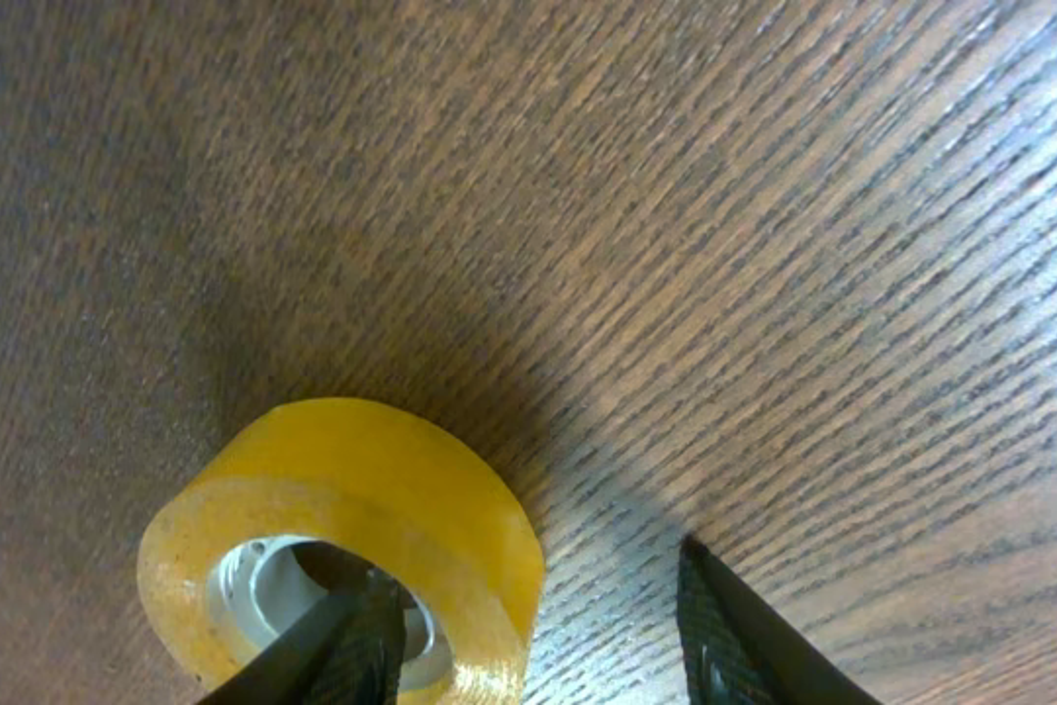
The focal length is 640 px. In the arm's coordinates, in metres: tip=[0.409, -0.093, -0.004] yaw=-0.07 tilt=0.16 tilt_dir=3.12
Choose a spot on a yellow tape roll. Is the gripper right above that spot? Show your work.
Yellow tape roll: pixel (343, 472)
Where the gripper would land: (543, 583)
Offset right in the image ≈ -0.023 m
Offset up in the image ≈ 0.025 m
Image right, in the arm's axes = (cos(yaw), sin(yaw)) = (cos(-0.07), sin(-0.07)) = (0.998, -0.070)
Image up, in the arm's axes = (-sin(yaw), cos(yaw)) = (0.070, 0.998)
Move = offset right × image right + offset up × image up = -0.023 × (0.998, -0.070) + 0.025 × (0.070, 0.998) = (-0.021, 0.027) m
Target = tip + move = (0.409, -0.093) + (-0.021, 0.027) = (0.388, -0.066) m
Length of the move = √((-0.021)² + 0.027²) = 0.034 m
Lined up (within 0.02 m)? 0.034 ≥ 0.02, so no
